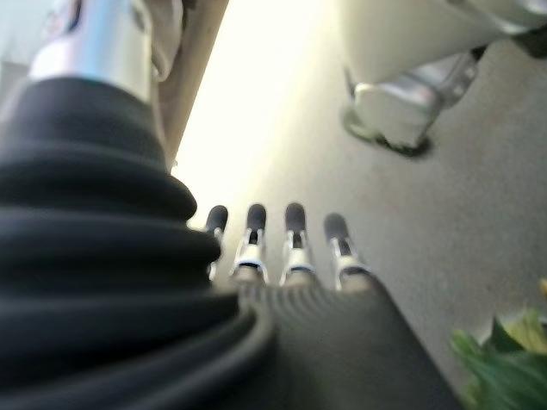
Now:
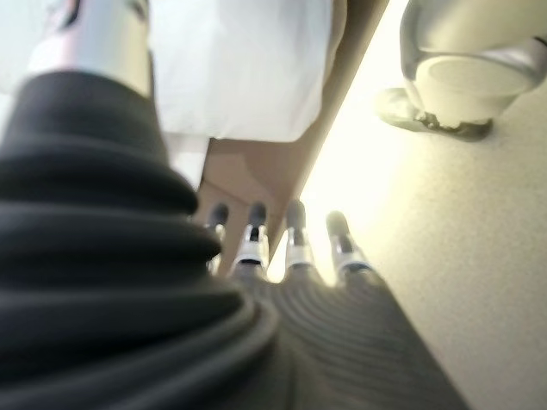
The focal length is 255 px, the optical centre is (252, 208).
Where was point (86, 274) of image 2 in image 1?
on the gripper
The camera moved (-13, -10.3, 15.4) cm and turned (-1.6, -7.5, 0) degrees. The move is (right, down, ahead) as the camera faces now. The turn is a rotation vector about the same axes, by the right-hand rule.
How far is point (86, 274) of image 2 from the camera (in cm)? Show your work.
Same point in image 1: it moves with the camera, so can't triangulate
Depth ≈ 4.6 cm
